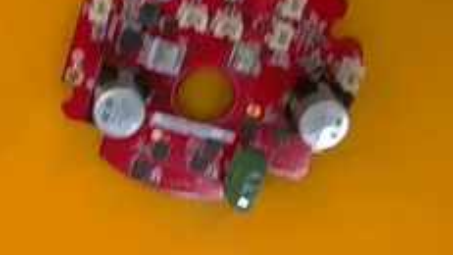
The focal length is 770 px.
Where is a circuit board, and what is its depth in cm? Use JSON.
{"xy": [271, 22], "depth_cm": 23.6}
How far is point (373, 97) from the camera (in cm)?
25.9
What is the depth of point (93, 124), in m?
0.254
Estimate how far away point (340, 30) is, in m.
0.253
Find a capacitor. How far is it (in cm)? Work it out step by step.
Position in the image: (118, 108)
Edges: (104, 83), (133, 134)
Apparent span = √((133 − 104)² + (134 − 83)²) = 59 px
True span ≈ 1.8 cm
Depth = focal length × true span / apparent span = 770 × 1.8 / 59 = 23.5 cm
